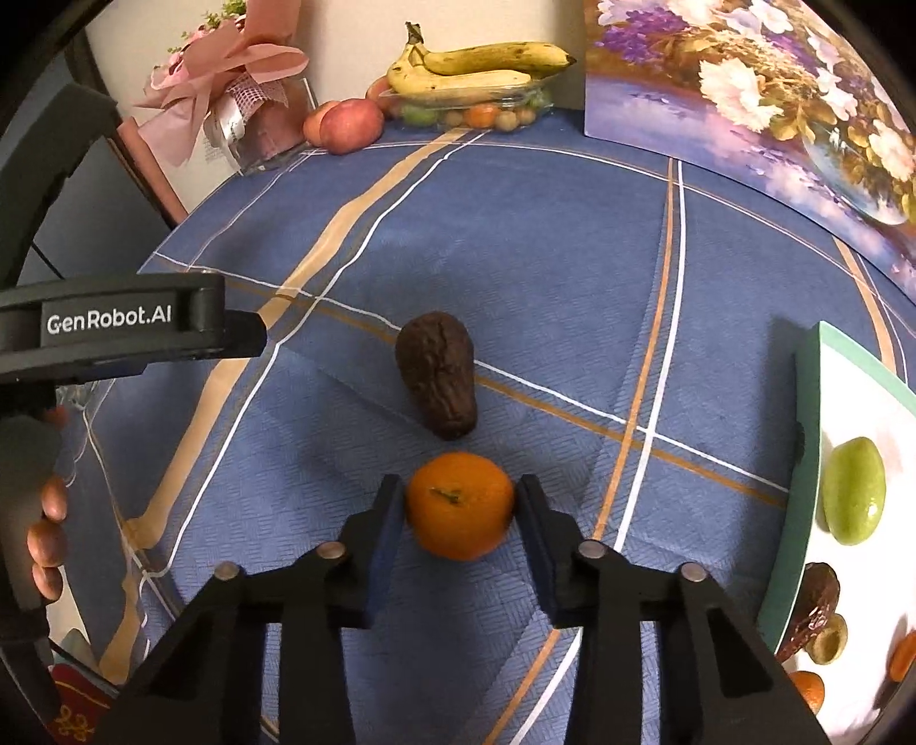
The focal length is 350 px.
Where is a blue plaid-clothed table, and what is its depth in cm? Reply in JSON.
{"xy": [544, 241], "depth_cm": 19.5}
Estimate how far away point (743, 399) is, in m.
0.13
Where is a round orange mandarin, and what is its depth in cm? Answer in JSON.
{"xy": [459, 505], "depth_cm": 10.8}
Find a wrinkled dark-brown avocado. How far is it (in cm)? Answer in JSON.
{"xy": [437, 380], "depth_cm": 14.1}
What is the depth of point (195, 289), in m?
0.07
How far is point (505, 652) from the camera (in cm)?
10.6
